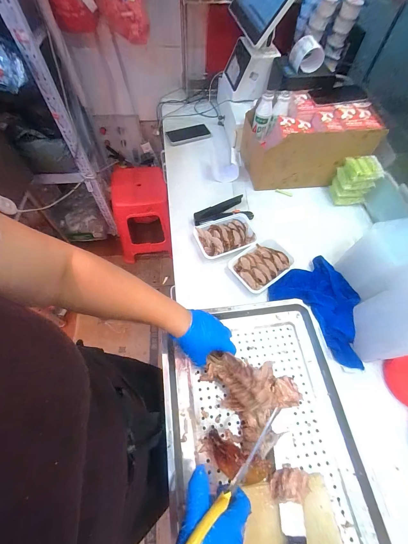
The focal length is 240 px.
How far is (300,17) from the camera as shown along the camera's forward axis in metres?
0.742

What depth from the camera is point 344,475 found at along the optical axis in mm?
411

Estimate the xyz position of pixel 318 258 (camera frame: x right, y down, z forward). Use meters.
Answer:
(0.303, -0.036, 0.629)

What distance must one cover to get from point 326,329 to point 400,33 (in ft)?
2.532

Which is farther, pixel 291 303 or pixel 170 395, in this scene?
pixel 291 303

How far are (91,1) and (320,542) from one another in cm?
148.3

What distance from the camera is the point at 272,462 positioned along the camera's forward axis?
0.396 meters

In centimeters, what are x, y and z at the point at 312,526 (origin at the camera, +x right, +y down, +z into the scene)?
(16.8, 39.5, 36.9)

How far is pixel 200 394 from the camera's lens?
465 millimetres

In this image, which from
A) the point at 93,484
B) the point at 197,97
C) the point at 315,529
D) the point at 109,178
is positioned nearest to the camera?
the point at 93,484

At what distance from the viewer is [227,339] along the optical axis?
1.498 feet

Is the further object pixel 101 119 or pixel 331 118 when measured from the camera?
pixel 101 119

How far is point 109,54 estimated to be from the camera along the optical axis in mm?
1079

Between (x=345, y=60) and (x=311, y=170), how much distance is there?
355 mm

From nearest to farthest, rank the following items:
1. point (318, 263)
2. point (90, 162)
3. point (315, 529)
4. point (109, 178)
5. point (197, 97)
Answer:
1. point (315, 529)
2. point (318, 263)
3. point (197, 97)
4. point (90, 162)
5. point (109, 178)

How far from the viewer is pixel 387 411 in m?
0.481

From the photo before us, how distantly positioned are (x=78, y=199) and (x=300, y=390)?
1618 mm

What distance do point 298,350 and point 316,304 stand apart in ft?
0.361

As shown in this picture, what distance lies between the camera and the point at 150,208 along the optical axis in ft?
4.016

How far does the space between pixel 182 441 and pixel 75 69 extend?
5.127ft

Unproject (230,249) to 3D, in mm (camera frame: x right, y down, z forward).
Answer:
(70, -61, 643)

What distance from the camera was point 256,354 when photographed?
0.503m

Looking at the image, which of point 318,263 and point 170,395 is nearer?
point 170,395
